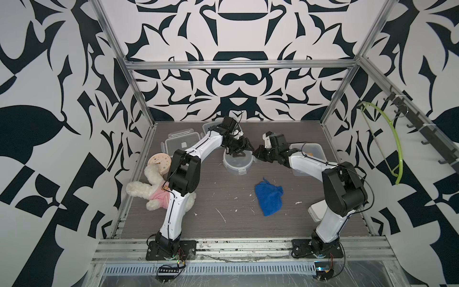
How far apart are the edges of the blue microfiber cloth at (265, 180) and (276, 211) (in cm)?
16.3
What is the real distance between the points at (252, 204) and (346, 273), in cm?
44.0
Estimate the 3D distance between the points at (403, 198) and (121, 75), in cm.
139.2
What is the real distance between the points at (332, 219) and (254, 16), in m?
0.858
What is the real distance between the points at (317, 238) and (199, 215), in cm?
50.0
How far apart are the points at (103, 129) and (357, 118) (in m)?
1.249
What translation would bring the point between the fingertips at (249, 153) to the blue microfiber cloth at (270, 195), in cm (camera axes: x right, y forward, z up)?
8.6, -8.2, -19.3
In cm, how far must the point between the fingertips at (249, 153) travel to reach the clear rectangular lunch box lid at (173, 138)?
49.8
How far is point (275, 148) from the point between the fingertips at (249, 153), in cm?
20.7
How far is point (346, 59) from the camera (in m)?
0.937
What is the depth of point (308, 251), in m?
0.743
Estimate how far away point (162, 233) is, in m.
0.645
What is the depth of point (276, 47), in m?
0.898
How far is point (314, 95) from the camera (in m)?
1.113
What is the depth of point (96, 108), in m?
0.764
